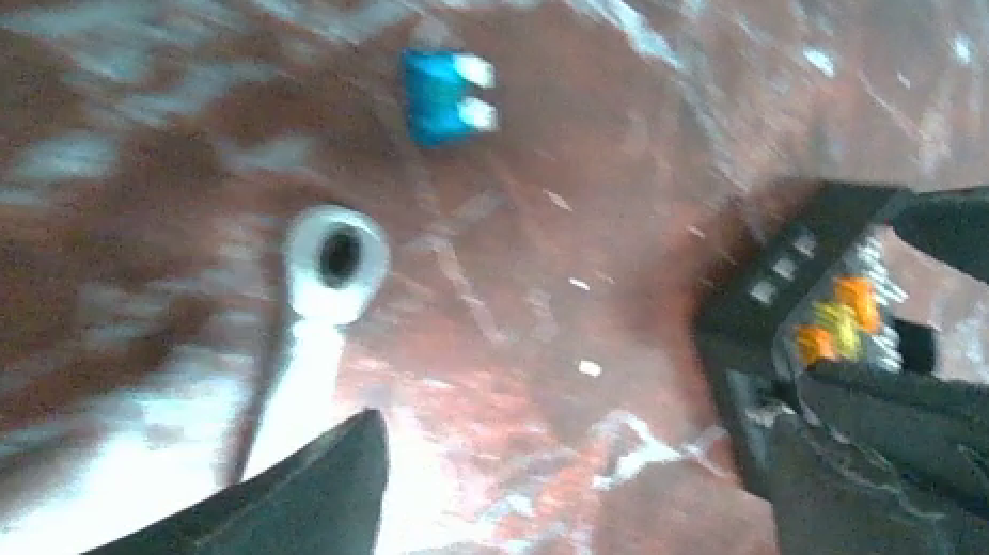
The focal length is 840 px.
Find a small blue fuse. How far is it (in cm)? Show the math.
Position in the image: (441, 80)
Opposite edges: (446, 49), (451, 141)
Size in the image = sqrt((451 - 446)**2 + (141 - 49)**2) = 92 px
Physical size ~ 1.9 cm
Depth = focal length * physical size / size in the image = 840 * 1.9 / 92 = 17.3 cm
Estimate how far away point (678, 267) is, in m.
0.247
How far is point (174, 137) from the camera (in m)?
0.144
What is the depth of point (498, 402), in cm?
20.9
